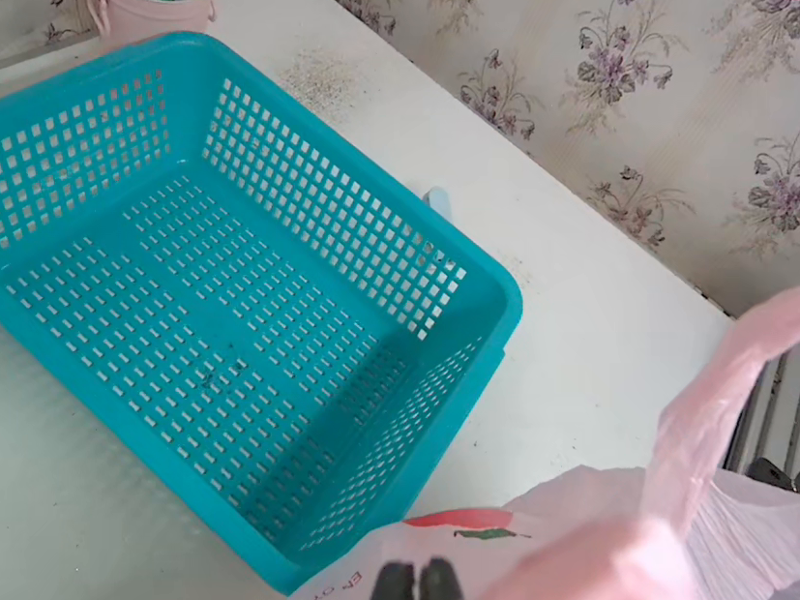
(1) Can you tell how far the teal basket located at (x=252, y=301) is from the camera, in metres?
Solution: 0.520 metres.
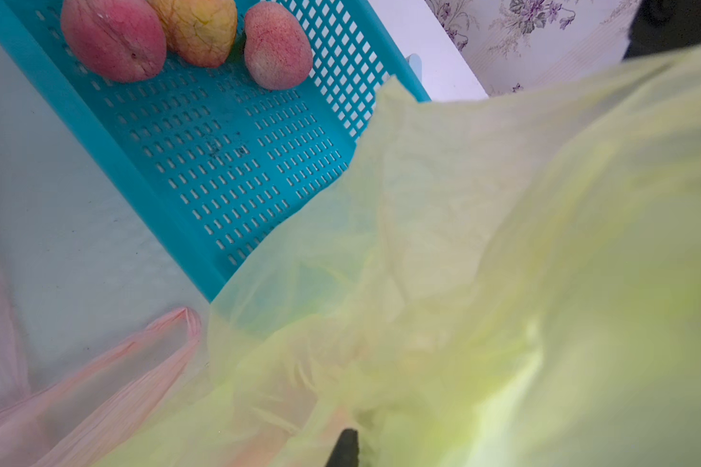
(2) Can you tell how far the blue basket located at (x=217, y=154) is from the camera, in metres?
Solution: 0.297 metres.
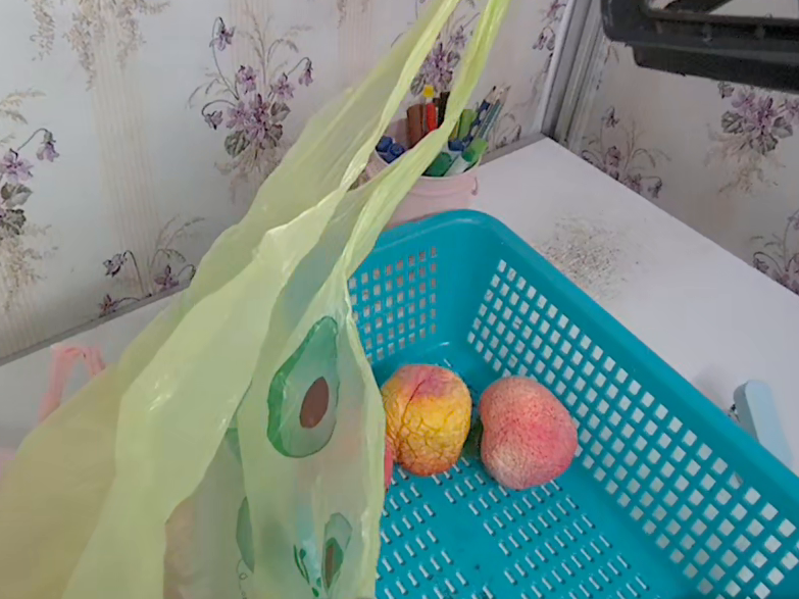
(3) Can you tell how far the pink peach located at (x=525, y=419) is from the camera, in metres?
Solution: 0.451 metres.
